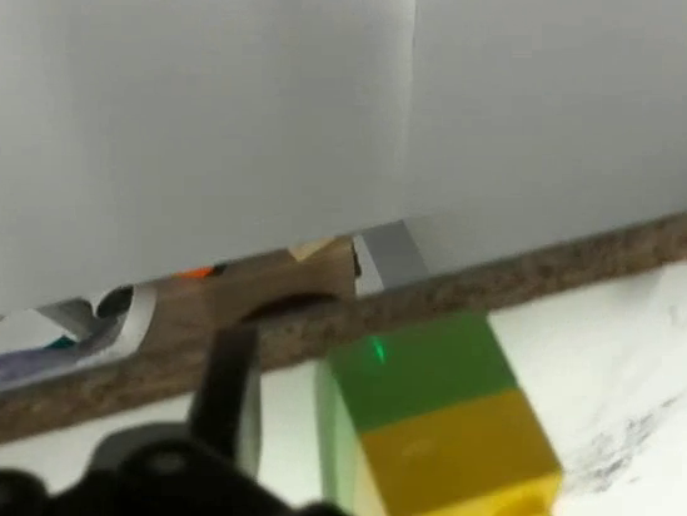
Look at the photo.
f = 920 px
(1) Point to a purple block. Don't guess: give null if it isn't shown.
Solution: null
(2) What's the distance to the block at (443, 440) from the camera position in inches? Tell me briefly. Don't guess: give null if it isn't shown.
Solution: Approximately 6.4 inches.
